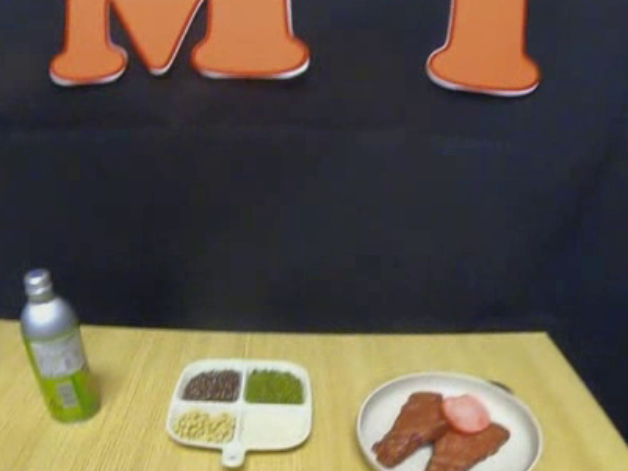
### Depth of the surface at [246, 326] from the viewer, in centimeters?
77.8 centimeters.

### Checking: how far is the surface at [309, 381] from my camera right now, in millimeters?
564 millimeters.

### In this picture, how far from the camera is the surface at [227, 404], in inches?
20.3 inches.

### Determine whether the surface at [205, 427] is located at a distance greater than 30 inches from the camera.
No.

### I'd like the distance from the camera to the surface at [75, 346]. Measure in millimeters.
471 millimeters.

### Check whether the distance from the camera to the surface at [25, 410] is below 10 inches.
No.

